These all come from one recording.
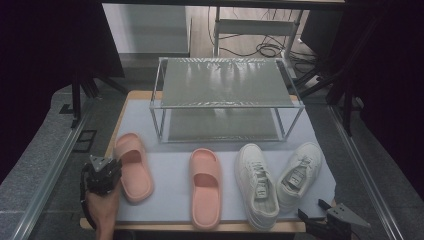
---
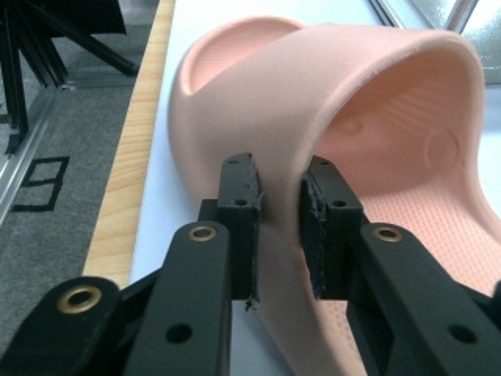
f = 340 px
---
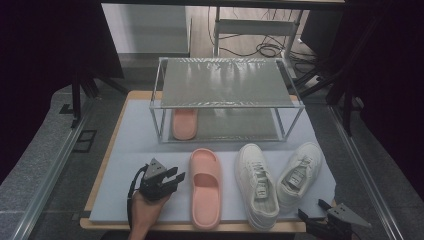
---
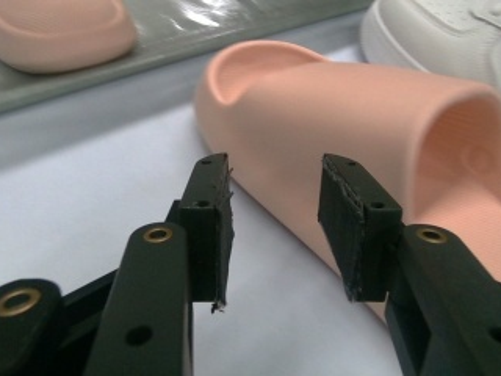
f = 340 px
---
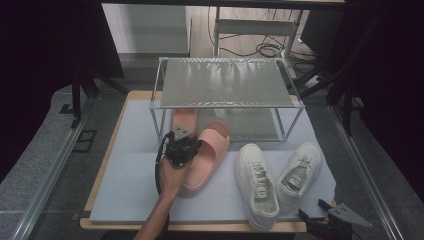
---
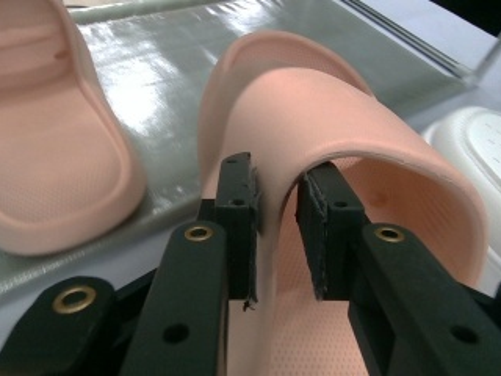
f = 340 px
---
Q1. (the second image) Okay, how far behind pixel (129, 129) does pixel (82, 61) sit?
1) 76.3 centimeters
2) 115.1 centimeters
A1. 2

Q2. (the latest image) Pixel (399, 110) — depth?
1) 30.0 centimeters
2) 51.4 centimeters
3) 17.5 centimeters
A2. 1

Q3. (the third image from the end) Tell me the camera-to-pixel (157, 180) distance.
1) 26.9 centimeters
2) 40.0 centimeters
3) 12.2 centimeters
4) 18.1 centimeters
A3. 4

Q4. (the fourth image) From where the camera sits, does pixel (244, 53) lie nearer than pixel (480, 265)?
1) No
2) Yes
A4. 1

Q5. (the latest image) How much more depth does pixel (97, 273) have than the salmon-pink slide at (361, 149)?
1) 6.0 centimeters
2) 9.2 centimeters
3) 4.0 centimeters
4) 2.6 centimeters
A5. 2

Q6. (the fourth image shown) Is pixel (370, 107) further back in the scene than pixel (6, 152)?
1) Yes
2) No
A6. 2

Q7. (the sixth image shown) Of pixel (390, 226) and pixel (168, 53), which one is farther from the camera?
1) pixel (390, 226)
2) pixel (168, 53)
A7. 2

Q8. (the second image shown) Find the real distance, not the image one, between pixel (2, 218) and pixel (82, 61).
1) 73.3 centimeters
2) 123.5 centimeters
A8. 1

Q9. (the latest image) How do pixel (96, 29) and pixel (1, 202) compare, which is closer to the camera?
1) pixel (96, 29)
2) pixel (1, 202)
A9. 2

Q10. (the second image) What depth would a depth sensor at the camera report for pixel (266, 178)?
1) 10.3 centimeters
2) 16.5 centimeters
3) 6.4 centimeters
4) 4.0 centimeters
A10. 1

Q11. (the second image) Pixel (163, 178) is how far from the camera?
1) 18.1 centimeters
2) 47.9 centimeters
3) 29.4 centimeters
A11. 1

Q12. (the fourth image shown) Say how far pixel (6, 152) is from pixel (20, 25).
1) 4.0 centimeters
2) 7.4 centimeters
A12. 2

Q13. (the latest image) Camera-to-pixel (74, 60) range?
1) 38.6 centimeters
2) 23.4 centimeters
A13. 2

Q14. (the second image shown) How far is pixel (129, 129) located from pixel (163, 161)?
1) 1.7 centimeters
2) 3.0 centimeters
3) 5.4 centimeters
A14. 3

